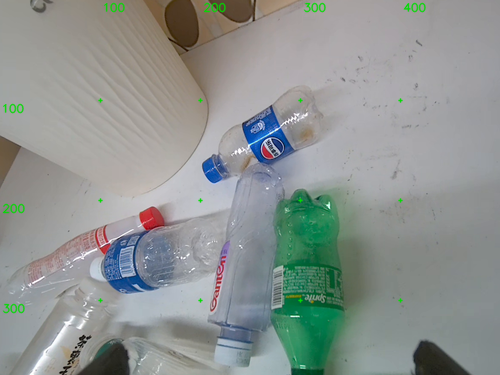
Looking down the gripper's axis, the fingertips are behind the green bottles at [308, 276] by 11.2 cm.
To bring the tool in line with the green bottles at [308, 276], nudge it right.
